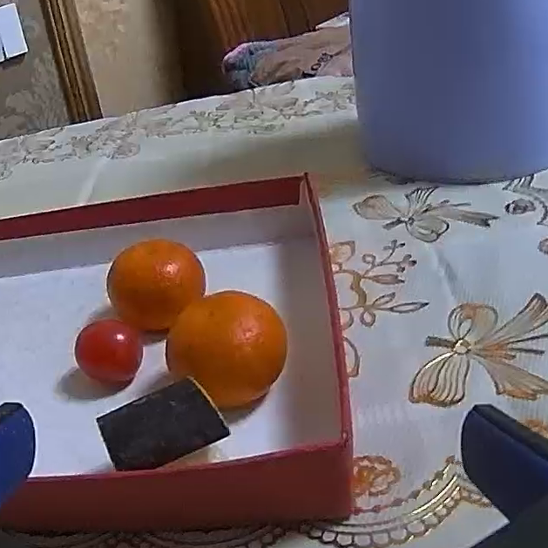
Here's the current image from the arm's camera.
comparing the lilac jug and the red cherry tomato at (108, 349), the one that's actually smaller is the red cherry tomato.
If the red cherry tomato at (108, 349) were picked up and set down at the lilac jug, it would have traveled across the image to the right.
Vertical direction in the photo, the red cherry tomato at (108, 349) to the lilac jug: up.
